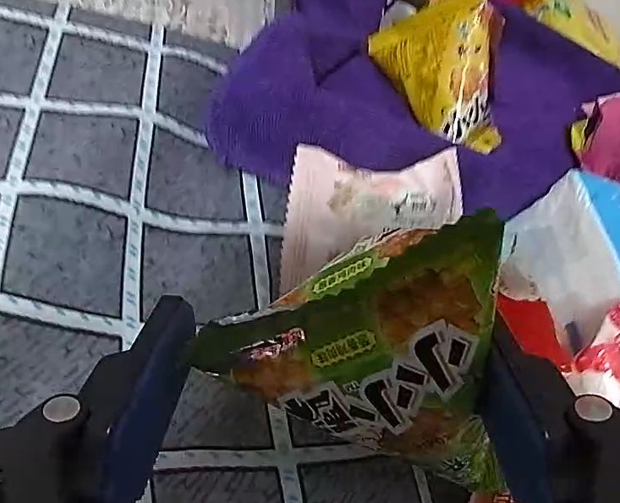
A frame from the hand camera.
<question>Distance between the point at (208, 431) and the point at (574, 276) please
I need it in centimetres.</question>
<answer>The distance separating the point at (208, 431) and the point at (574, 276) is roughly 14.4 cm.</answer>
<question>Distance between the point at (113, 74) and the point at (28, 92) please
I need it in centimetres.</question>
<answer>The distance separating the point at (113, 74) and the point at (28, 92) is roughly 3.5 cm.</answer>
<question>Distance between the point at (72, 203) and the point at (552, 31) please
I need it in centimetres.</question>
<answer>The distance separating the point at (72, 203) and the point at (552, 31) is roughly 38.7 cm.</answer>
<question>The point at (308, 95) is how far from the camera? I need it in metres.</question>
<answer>The estimated depth of the point at (308, 95) from the camera is 0.175 m.</answer>
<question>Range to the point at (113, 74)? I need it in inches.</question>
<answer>The z-distance from the camera to the point at (113, 74) is 7.2 in.</answer>
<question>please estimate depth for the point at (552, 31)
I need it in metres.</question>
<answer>The camera is separated from the point at (552, 31) by 0.368 m.</answer>
